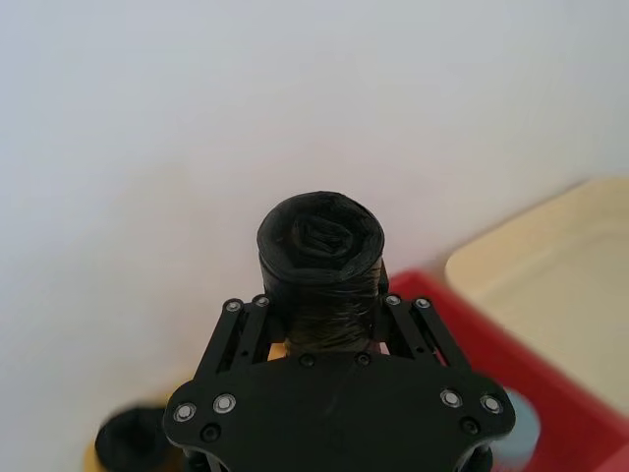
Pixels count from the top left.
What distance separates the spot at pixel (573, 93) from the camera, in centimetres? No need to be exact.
It's about 45 centimetres away.
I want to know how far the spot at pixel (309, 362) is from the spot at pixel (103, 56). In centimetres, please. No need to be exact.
22 centimetres
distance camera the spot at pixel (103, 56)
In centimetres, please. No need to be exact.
The depth is 23 centimetres.
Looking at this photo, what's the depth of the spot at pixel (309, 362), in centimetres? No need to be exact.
I'd say 12 centimetres.
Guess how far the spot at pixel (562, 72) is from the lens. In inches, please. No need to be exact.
Around 17 inches.
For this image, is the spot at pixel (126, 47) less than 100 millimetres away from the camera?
no
